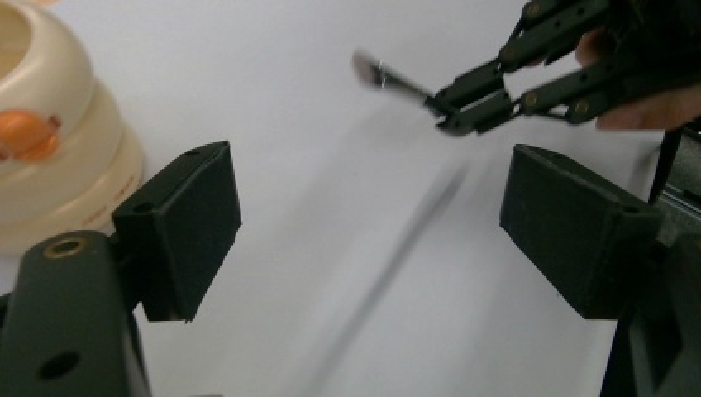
Question: camera to the point at column 157, row 204 distance pls
Give it in cm.
Answer: 7.2 cm

Question: What's the 3D distance the point at column 506, row 30 to the point at column 485, row 176 (cm)?
Answer: 20.3 cm

Question: Need depth of the point at column 485, row 176 from the camera. Give it in cm.
Answer: 27.3 cm

Question: Can you tell how far the point at column 48, row 288 is from the camera (cm)?
Answer: 5.8 cm

Question: Tell me the distance from the viewpoint to the point at column 374, row 377. Give it in cm.
Answer: 19.2 cm

Question: How far is the point at column 467, row 197 from where the picture was taken (cm)?
Answer: 26.0 cm

Question: Identify the one closer to the camera: the point at column 506, row 30 or the point at column 463, row 234.
Answer: The point at column 463, row 234

